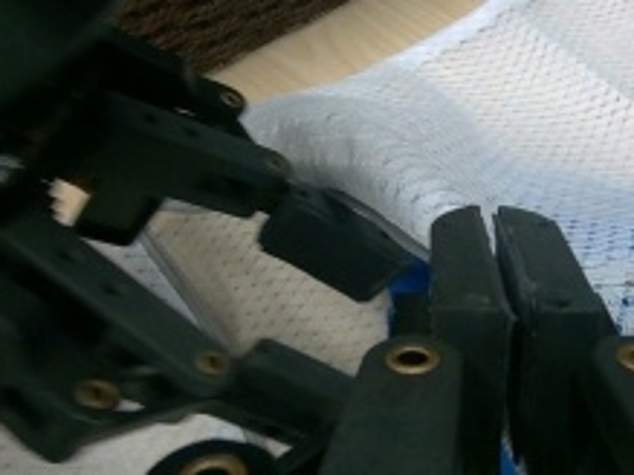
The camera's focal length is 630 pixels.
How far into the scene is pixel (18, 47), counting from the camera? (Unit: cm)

approx. 8.0 cm

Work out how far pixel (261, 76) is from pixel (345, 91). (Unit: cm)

approx. 4.9 cm

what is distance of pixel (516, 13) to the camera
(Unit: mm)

approx. 325 mm

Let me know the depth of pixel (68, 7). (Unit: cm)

approx. 7.8 cm

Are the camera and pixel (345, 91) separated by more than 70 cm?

no

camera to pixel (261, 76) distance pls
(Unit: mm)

approx. 332 mm

